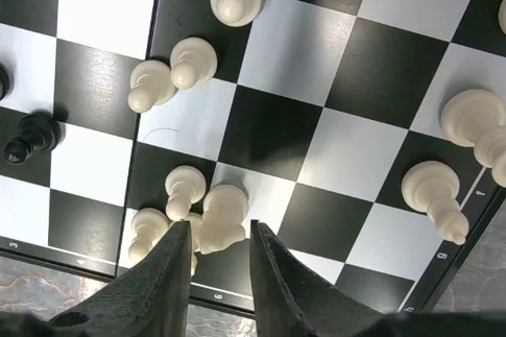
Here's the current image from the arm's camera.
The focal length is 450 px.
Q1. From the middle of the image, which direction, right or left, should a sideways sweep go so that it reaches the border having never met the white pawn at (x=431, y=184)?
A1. left

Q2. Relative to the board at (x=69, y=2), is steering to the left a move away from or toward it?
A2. toward

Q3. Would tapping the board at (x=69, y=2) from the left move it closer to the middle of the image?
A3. yes

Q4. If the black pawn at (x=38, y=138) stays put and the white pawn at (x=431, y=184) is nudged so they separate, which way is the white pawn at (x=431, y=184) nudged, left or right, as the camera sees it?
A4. right

